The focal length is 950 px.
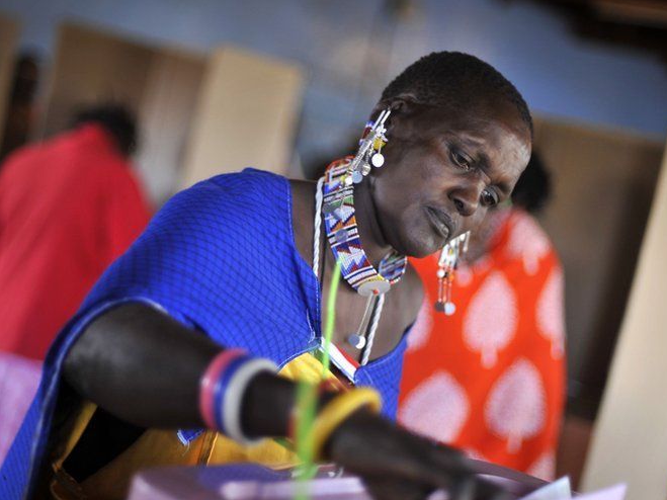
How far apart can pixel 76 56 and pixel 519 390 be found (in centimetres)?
304

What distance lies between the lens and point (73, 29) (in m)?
4.73

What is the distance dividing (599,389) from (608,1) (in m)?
3.71

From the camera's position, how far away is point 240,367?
2.62 feet

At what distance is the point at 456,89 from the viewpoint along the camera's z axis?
4.02 feet

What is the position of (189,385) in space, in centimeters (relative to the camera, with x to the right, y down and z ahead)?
(-13, 12, 83)

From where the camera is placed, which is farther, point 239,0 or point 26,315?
point 239,0

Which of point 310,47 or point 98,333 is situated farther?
point 310,47

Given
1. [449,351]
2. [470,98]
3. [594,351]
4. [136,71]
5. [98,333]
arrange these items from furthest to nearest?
[136,71] > [594,351] > [449,351] > [470,98] > [98,333]

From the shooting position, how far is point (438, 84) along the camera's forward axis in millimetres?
1247

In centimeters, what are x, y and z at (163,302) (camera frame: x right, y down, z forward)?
(-17, 5, 97)

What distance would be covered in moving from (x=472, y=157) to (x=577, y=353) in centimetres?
318

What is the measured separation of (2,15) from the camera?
3782 millimetres

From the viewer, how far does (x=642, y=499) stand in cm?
355

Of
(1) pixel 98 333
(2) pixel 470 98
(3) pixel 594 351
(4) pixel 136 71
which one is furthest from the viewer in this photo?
(4) pixel 136 71

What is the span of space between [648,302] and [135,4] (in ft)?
16.0

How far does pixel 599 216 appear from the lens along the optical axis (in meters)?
4.16

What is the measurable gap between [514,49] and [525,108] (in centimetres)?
694

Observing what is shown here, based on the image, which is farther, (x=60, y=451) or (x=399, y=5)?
(x=399, y=5)

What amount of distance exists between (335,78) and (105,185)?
14.7 ft

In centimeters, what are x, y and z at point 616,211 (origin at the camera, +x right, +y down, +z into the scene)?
(121, -17, 412)

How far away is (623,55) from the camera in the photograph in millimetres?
8299

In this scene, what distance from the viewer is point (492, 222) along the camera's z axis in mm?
2631
